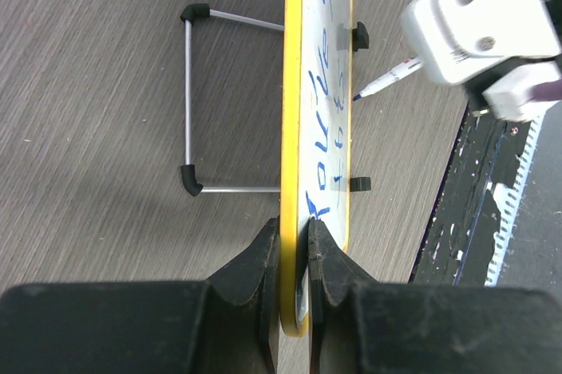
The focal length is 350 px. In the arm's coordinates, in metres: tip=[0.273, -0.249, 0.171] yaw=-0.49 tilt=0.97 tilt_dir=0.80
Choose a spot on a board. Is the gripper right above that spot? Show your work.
Board: at (301, 183)
Going straight down, the gripper lands at: (225, 214)
Offset right in the image ≈ -0.006 m, ignoring height (the point only appears right of the landing spot because of the viewpoint)
Offset up in the image ≈ 0.017 m
Image right, in the arm's axes = (cos(yaw), sin(yaw)) = (cos(-0.49), sin(-0.49)) = (0.882, -0.471)
Image up, in the arm's axes = (-sin(yaw), cos(yaw)) = (0.471, 0.882)
Move = offset right × image right + offset up × image up = -0.006 × (0.882, -0.471) + 0.017 × (0.471, 0.882) = (0.003, 0.018) m
Target = tip + move = (0.273, -0.249) + (0.003, 0.018) = (0.276, -0.231) m
Length of the move = √(0.003² + 0.018²) = 0.018 m
Lined up (within 0.02 m)? 0.018 < 0.02, so yes
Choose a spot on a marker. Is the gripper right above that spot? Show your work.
Marker: at (404, 69)
Going straight down, the gripper lands at: (225, 214)
Offset right in the image ≈ 0.107 m
Offset up in the image ≈ 0.105 m
Image right, in the arm's axes = (cos(yaw), sin(yaw)) = (cos(-0.49), sin(-0.49)) = (0.882, -0.471)
Image up, in the arm's axes = (-sin(yaw), cos(yaw)) = (0.471, 0.882)
Move = offset right × image right + offset up × image up = 0.107 × (0.882, -0.471) + 0.105 × (0.471, 0.882) = (0.144, 0.042) m
Target = tip + move = (0.273, -0.249) + (0.144, 0.042) = (0.417, -0.207) m
Length of the move = √(0.144² + 0.042²) = 0.150 m
Lined up (within 0.02 m)? 0.150 ≥ 0.02, so no
